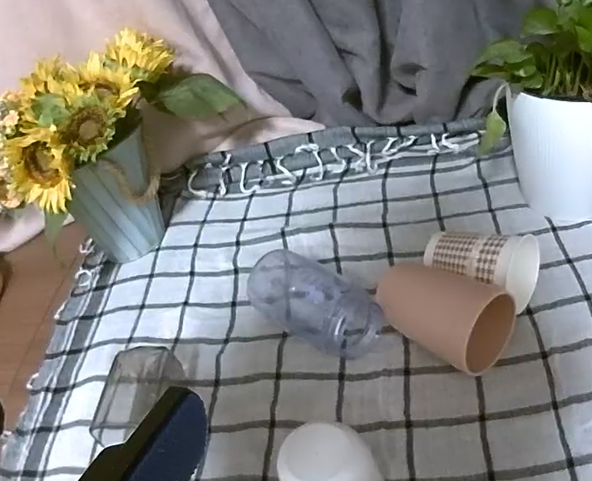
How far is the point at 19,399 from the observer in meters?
0.52

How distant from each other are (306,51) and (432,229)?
0.27m

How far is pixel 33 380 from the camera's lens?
53.0 cm

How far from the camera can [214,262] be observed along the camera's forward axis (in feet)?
1.99

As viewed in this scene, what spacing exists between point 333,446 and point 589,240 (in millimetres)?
351

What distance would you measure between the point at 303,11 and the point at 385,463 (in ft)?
1.60

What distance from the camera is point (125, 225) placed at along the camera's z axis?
627 mm

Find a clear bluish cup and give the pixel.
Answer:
(318, 303)

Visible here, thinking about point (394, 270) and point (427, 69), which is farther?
point (427, 69)

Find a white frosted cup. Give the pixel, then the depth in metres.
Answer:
(330, 477), 0.294 metres

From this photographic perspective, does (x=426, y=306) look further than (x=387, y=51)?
No

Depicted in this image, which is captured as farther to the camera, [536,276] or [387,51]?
[387,51]

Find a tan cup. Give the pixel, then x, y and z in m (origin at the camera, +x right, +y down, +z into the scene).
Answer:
(452,318), at (0.117, 0.059, 0.370)

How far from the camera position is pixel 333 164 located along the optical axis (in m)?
0.69

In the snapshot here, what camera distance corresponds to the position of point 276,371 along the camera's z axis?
45.5 cm

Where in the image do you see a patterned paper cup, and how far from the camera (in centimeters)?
[485,258], 41.4 centimeters

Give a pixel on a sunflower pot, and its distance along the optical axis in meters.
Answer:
[120, 198], 0.600 meters

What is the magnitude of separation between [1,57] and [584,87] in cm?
73.4

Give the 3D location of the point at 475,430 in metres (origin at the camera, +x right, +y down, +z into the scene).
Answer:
(0.132, 0.146, 0.353)

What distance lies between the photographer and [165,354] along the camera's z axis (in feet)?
1.48

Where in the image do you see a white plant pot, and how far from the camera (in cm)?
[571, 154], 44.5 cm

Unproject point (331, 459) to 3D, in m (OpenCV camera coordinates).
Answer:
(0.018, 0.138, 0.303)

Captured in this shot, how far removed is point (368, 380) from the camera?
0.42 meters
